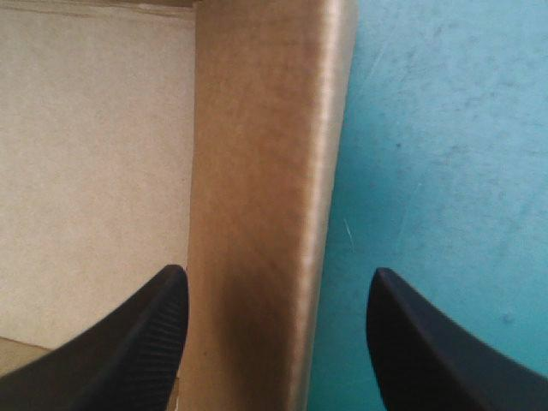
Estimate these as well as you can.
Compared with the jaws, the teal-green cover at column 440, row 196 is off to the right.
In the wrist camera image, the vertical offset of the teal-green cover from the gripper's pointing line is 7 mm up.
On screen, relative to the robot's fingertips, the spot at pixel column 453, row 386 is lower.
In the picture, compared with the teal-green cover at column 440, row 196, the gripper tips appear lower.
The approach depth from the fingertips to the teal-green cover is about 61 mm.
